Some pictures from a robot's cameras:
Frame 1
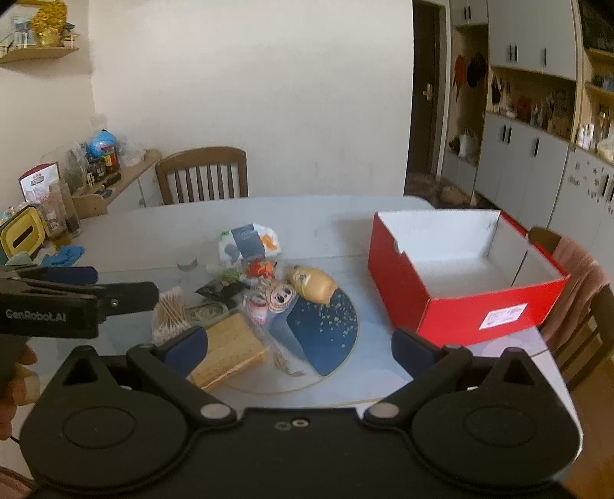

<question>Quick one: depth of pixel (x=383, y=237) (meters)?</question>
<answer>Maybe 0.404 m.</answer>
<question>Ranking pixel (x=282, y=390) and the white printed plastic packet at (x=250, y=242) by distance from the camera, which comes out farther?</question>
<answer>The white printed plastic packet at (x=250, y=242), by depth.</answer>
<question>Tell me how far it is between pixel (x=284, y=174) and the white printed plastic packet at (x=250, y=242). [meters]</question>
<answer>Roughly 0.937 m in a straight line.</answer>
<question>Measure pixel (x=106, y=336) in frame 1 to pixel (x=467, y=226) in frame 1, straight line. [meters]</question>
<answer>About 0.636 m apart.</answer>
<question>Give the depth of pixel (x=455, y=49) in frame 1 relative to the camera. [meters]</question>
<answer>Approximately 1.909 m.</answer>
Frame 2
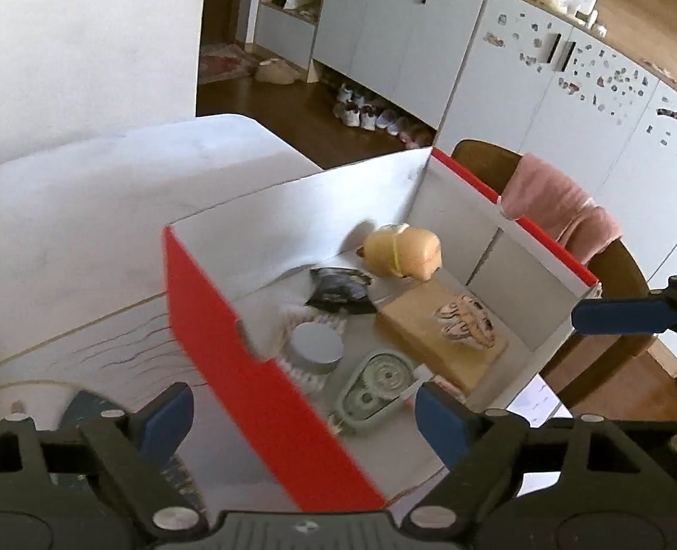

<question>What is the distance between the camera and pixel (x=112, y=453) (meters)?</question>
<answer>I'd estimate 0.071 m.</answer>
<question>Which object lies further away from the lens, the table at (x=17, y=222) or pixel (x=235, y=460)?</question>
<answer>The table at (x=17, y=222).</answer>
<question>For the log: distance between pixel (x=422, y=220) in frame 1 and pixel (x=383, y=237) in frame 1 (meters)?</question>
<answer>roughly 0.091 m</answer>
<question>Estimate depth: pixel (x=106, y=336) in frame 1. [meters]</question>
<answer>I'd estimate 0.377 m.</answer>
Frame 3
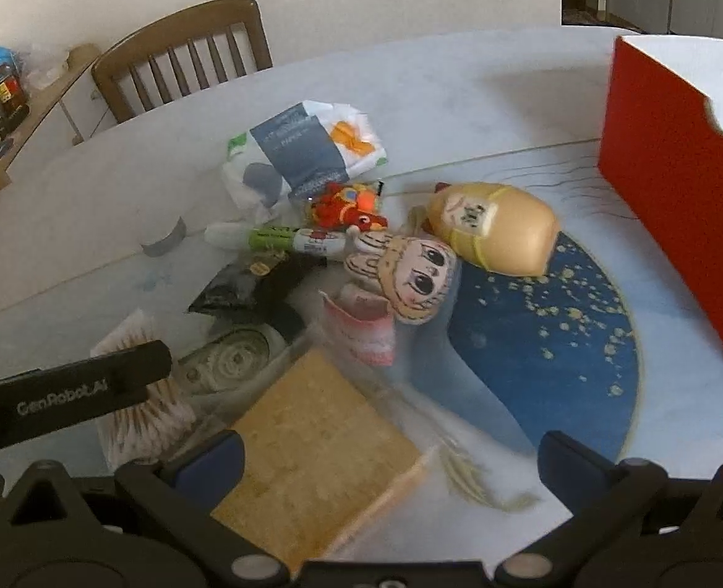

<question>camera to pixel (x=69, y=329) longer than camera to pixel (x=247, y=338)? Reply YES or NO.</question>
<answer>YES</answer>
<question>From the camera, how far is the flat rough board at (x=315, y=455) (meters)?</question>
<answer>About 0.183 m.</answer>
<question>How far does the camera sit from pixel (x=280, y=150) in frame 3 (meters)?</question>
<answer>The depth is 0.310 m.</answer>
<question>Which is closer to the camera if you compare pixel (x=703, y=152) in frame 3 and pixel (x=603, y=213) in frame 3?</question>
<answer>Pixel (x=703, y=152) in frame 3.</answer>
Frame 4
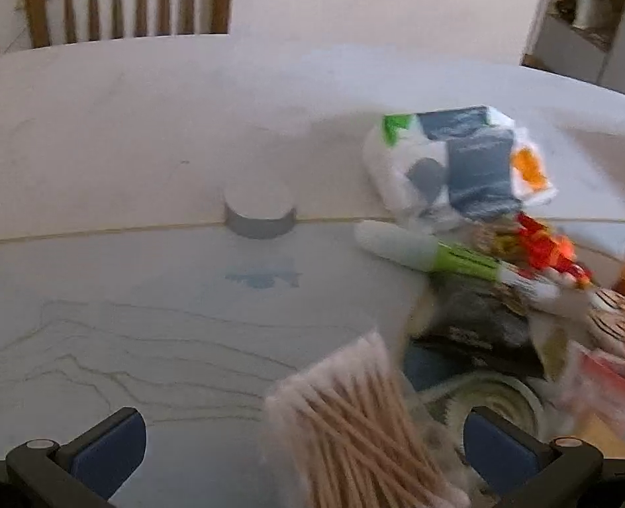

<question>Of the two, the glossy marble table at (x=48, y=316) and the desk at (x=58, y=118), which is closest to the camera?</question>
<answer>the glossy marble table</answer>
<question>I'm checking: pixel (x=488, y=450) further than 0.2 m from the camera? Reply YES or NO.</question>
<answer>NO</answer>
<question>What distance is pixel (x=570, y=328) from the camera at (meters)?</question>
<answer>Close to 0.244 m.</answer>
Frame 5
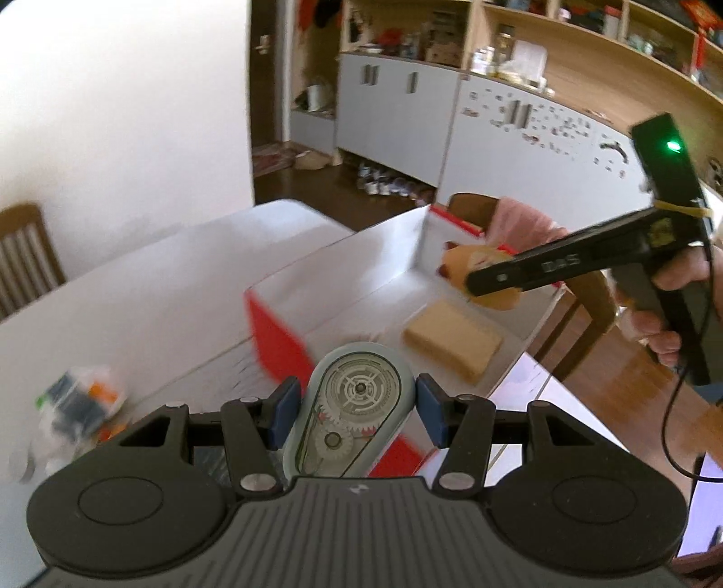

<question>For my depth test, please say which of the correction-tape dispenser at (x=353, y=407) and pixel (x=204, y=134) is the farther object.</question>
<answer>Pixel (x=204, y=134) is the farther one.</answer>
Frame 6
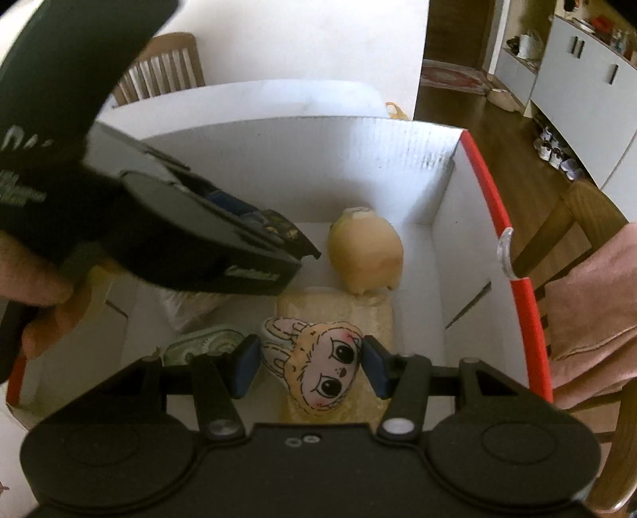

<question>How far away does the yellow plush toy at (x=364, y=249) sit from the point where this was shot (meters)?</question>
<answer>0.176 m.</answer>
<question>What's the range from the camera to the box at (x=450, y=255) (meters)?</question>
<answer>0.198 m.</answer>
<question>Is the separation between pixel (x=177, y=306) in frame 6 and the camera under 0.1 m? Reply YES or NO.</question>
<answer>NO</answer>
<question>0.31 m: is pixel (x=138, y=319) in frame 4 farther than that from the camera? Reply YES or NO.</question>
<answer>NO</answer>
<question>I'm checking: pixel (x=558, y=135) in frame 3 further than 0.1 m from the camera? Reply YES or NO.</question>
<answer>YES</answer>
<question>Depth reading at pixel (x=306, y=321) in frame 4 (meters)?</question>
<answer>I'd estimate 0.235 m.</answer>
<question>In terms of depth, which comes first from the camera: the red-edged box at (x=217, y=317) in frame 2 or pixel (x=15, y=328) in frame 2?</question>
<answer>The red-edged box at (x=217, y=317) in frame 2, by the look of it.</answer>
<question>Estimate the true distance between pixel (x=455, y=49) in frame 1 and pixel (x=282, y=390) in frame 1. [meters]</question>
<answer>Around 3.134 m, point to point.</answer>
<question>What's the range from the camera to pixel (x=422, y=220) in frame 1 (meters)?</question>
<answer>0.437 m from the camera.</answer>
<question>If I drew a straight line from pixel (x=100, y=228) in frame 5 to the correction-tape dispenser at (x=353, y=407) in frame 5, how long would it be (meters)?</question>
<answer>About 1.253 m apart.</answer>
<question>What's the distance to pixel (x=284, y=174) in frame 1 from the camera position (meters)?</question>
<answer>The depth is 1.347 m.</answer>
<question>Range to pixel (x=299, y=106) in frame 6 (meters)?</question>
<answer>That's 0.358 m.</answer>
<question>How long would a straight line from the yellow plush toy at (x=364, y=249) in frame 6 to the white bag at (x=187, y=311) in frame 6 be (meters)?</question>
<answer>Looks like 0.128 m.</answer>
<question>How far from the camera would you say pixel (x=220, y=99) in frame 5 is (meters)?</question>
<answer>Its depth is about 1.015 m.</answer>
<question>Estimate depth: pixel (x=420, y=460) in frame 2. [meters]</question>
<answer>Depth: 0.297 m.</answer>
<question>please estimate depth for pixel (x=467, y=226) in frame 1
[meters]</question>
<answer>About 0.444 m.</answer>
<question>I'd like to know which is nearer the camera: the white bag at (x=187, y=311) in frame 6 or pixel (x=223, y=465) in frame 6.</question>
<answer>Pixel (x=223, y=465) in frame 6 is nearer.</answer>
